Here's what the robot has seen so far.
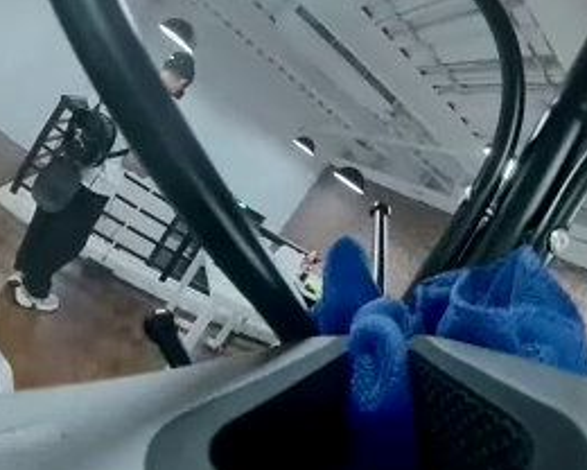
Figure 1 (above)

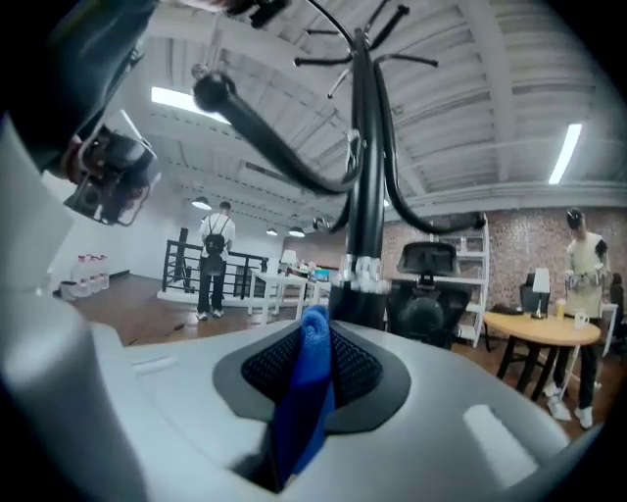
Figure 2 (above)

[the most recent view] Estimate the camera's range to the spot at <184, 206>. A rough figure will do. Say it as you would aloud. Four hundred forty-six centimetres
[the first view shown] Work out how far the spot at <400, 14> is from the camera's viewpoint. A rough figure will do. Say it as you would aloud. Two hundred fifteen centimetres
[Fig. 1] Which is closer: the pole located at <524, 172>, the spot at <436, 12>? The pole located at <524, 172>
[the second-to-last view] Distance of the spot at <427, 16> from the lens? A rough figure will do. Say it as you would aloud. One hundred ninety-six centimetres
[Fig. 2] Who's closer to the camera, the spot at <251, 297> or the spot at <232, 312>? The spot at <232, 312>
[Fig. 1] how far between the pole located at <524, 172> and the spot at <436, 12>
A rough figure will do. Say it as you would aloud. Two hundred forty centimetres
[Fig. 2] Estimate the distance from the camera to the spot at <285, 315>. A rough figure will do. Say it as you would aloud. Two hundred forty-four centimetres
